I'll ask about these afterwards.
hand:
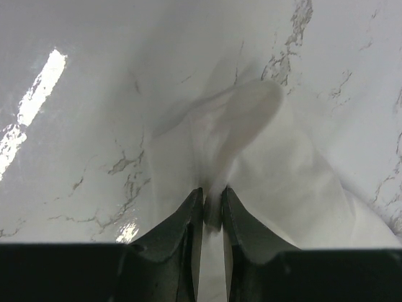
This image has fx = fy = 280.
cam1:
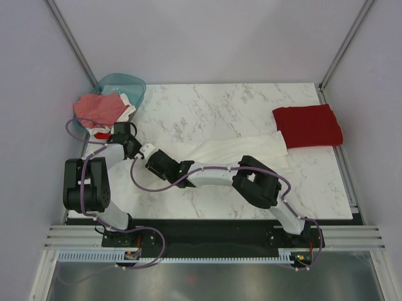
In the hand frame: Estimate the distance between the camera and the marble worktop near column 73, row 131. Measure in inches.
5.1

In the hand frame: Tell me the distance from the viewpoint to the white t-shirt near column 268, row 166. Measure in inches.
6.2

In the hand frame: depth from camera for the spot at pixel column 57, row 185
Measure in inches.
5.3

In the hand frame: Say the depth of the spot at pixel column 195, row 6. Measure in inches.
5.1

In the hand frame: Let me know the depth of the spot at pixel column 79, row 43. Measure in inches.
4.8

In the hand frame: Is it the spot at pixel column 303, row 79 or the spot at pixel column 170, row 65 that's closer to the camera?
spot at pixel column 170, row 65

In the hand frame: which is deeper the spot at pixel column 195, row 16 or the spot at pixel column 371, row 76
spot at pixel column 371, row 76

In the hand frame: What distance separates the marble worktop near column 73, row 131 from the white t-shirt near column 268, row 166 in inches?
4.0

